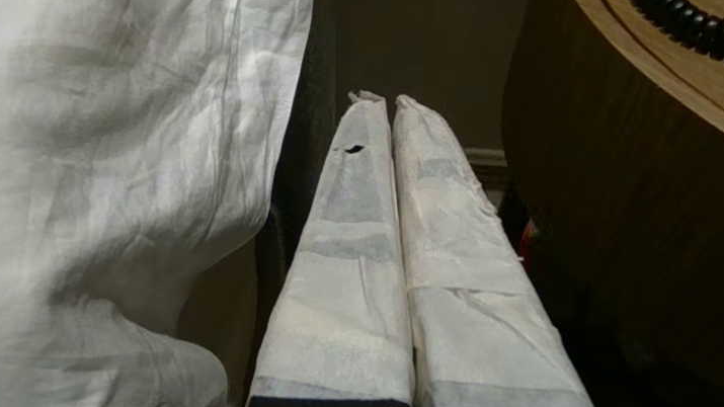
Depth-wise, of point (x=598, y=256) and point (x=243, y=103), the nearer is point (x=243, y=103).
In this photo, of point (x=119, y=306) and point (x=647, y=188), the more distant one is point (x=647, y=188).
The distance from the camera to point (x=202, y=20) comes out to 284 millimeters.
